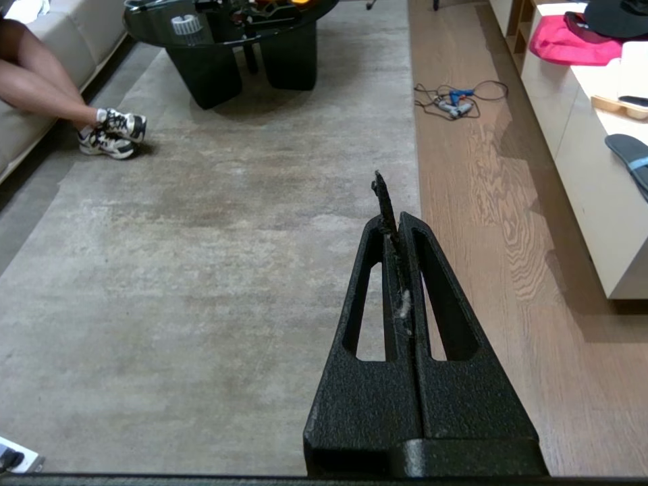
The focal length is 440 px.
Along the viewing direction, how far away is the surface at <293, 119>?
1.97 m
Along the viewing direction, how far away is the surface at <624, 42>?
1.30 m
Along the viewing direction, how far away is the surface at <294, 285>?
1.37 m
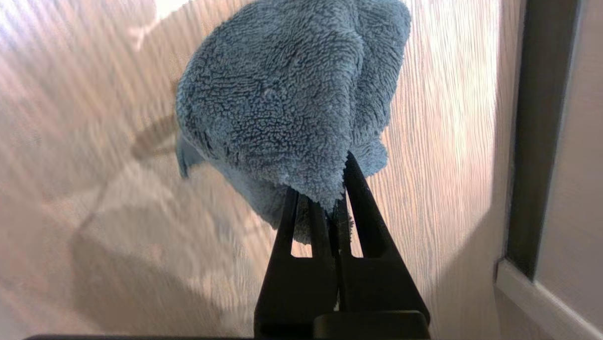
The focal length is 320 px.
Along the viewing direction, how far away is the surface at <155, 320>?
0.38 m
Along the viewing direction, how far away is the surface at <213, 9>?
0.27 m
Along the viewing direction, how far away is the surface at <8, 168>?
0.27 m
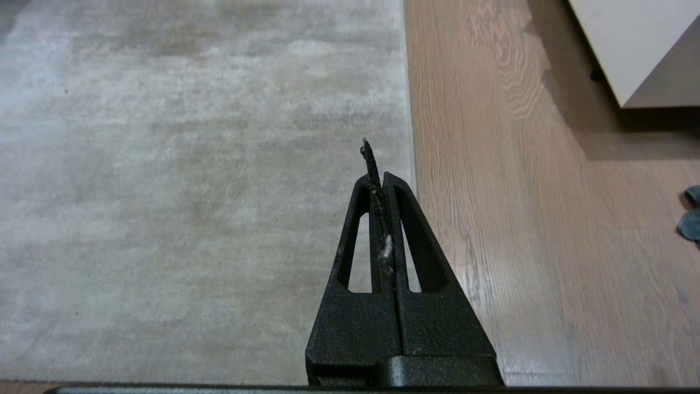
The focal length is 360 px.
Along the viewing direction, how far away is the surface at <518, 219>?
0.80 m
Along the viewing direction, how far away is the surface at <78, 252>?
0.83 m
Along the viewing direction, how far away is the surface at <368, 66>?
1.08 m
